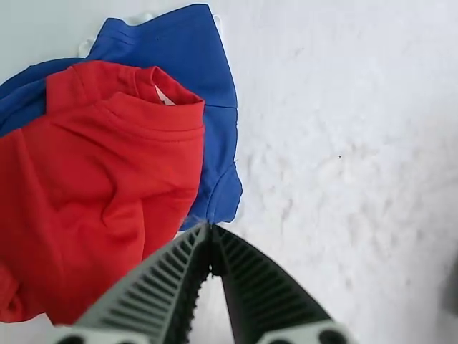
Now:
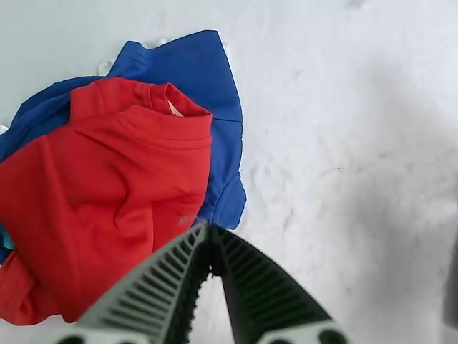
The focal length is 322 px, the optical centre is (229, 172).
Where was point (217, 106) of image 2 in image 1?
[210, 91]
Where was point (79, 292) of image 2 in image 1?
[66, 295]
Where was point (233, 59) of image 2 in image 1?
[226, 36]
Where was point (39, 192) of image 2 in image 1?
[16, 191]
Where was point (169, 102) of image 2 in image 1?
[156, 88]
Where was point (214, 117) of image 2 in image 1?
[206, 104]
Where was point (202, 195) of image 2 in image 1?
[196, 188]
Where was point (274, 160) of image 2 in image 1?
[271, 148]
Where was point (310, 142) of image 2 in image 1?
[310, 128]
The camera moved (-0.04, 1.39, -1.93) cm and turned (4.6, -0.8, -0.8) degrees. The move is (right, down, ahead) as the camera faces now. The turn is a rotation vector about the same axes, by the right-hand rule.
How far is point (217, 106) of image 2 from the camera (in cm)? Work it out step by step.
In image 1: (210, 91)
Lens distortion: small
Corrected for the turn = (210, 91) rotated by (-4.6, 0.8, 0.8) degrees = (216, 118)
Shift in y = 118 − 106 = 12 px
Pixels from centre = 118 − 172 = -54 px
Depth = (focal length × move down − pixels from centre × move ahead) / shift = (322 × 1.39 − (-54) × (-1.93)) / 12 = (447.58 − 104.22) / 12 = 343.36 / 12 = 28.6 cm
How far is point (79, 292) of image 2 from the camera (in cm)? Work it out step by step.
In image 1: (66, 295)
Lens distortion: small
Corrected for the turn = (66, 295) rotated by (-4.6, 0.8, 0.8) degrees = (64, 322)
Shift in y = 322 − 292 = 30 px
Pixels from centre = 322 − 172 = 150 px
Depth = (focal length × move down − pixels from centre × move ahead) / shift = (322 × 1.39 − 150 × (-1.93)) / 30 = (447.58 − (-289.5)) / 30 = 737.08 / 30 = 24.6 cm
